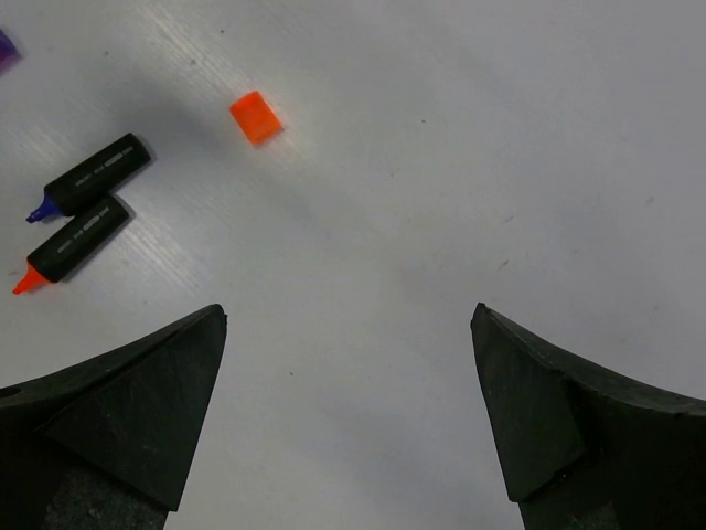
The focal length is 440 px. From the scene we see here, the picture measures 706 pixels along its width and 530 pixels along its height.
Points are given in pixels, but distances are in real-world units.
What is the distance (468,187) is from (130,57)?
0.27 metres

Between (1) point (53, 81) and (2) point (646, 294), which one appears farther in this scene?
(2) point (646, 294)

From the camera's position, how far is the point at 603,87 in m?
0.34

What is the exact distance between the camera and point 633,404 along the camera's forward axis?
0.221ft

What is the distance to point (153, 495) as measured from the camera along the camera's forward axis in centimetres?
10.1

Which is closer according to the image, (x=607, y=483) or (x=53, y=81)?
(x=607, y=483)

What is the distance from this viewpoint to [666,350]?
0.36 meters

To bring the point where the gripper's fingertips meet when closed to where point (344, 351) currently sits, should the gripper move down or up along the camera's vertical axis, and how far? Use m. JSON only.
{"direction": "down", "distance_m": 0.052}

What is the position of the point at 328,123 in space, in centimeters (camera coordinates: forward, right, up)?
(33.3, -2.6, 10.7)

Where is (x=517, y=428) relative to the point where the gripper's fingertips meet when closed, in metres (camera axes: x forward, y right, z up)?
(-0.043, 0.044, -0.022)

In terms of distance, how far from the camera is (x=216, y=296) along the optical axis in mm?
336

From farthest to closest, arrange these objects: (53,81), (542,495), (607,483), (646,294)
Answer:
(646,294), (53,81), (542,495), (607,483)

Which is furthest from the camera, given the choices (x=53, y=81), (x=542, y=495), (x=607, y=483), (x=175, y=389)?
(x=53, y=81)

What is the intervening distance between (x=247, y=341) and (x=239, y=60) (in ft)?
0.71

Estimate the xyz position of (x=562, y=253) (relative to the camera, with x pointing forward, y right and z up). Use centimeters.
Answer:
(35.1, 16.3, 0.7)

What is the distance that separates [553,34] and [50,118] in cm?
39.1

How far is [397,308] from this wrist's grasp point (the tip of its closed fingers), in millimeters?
200

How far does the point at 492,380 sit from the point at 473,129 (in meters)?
0.26

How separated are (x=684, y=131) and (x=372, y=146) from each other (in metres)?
0.26

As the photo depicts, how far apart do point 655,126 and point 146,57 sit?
0.40 metres

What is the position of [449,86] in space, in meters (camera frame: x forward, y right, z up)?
(0.337, 0.069, 0.137)

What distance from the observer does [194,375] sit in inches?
4.87

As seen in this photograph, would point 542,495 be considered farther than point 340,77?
No

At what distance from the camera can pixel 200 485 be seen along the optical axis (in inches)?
13.56

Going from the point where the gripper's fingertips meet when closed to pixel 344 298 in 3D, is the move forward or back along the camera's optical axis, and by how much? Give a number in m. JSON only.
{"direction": "forward", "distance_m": 0.193}

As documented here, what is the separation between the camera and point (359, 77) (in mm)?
332

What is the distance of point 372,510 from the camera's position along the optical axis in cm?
35.5
